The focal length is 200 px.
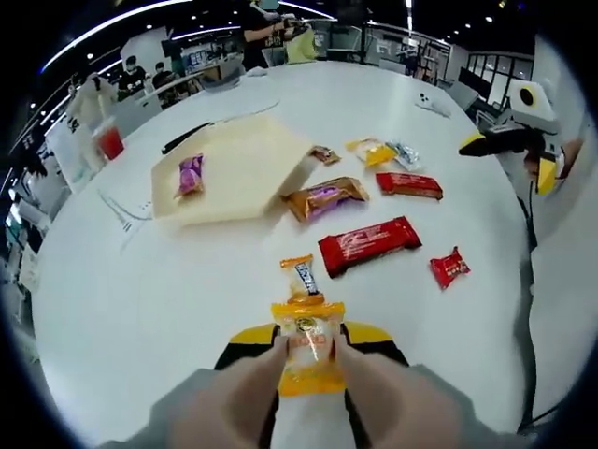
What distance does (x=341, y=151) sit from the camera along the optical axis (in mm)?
263

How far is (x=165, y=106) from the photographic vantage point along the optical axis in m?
2.401

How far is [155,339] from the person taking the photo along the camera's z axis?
0.384 ft

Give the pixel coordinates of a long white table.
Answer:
[140,309]

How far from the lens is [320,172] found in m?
0.233

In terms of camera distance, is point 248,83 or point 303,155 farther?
point 248,83

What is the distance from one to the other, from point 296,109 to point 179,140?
0.252 metres

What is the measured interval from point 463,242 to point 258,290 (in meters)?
0.221

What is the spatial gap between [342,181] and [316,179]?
38 mm

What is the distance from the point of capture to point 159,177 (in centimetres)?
19.6

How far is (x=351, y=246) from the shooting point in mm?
158

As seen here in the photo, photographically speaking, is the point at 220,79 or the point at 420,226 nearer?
the point at 420,226

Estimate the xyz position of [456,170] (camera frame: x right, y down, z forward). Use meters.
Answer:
(0.258, -0.104, 0.252)

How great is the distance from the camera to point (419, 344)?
4.64 inches

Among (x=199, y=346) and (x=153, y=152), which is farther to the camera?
(x=153, y=152)

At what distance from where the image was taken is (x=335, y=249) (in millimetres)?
160

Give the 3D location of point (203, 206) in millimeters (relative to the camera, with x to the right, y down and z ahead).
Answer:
(-113, -28, 195)

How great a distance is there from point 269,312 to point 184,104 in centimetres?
82.6
